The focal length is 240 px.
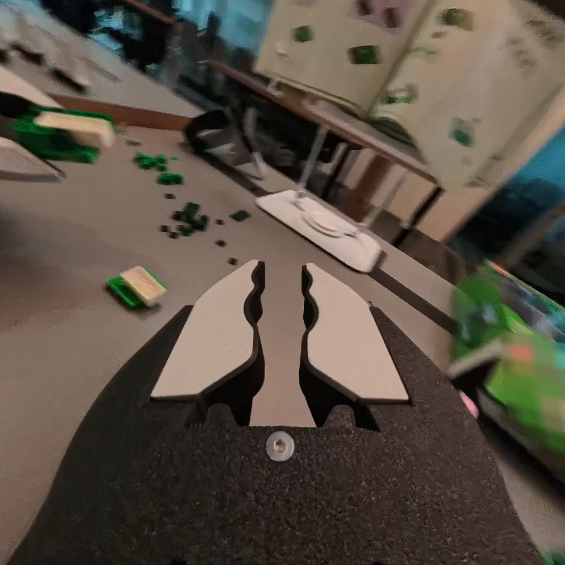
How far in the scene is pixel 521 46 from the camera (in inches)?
10.93

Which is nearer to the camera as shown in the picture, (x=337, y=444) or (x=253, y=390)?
(x=337, y=444)

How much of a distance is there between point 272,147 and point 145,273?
3.569 meters

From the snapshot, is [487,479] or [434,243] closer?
[487,479]

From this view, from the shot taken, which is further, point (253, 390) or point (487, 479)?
point (253, 390)

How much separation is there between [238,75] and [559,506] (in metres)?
2.216

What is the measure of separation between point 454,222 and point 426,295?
11.680 ft

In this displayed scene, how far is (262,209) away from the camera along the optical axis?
0.408 m

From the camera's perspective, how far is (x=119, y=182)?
0.304 metres

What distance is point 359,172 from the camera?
135.19 inches

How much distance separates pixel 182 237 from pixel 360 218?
8.068 ft

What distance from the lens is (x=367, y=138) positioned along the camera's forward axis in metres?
0.331

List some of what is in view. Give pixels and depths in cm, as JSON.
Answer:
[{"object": "table", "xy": [137, 285], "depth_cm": 18.7}]

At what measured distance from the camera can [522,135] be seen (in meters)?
0.306

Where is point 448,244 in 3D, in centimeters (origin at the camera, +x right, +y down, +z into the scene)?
(237.0, -53.5, 338.2)

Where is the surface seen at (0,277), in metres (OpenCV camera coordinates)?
(-0.199, -0.003, 0.167)

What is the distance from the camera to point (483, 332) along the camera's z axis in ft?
0.931

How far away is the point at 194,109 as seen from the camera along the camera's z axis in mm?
614
